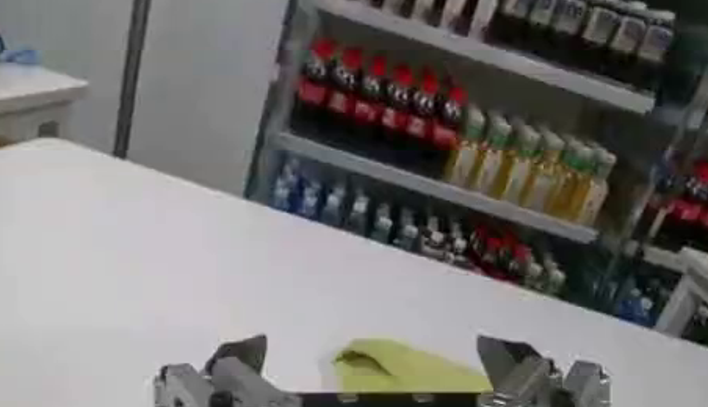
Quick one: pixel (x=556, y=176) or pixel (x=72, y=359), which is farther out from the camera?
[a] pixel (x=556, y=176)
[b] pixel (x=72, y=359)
a

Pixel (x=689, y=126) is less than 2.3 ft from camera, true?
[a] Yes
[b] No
b

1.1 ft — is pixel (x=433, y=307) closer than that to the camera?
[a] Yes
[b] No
b

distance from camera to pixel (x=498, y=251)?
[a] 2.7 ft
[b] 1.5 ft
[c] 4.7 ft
c

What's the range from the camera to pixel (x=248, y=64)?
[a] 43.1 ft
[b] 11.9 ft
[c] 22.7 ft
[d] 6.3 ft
d

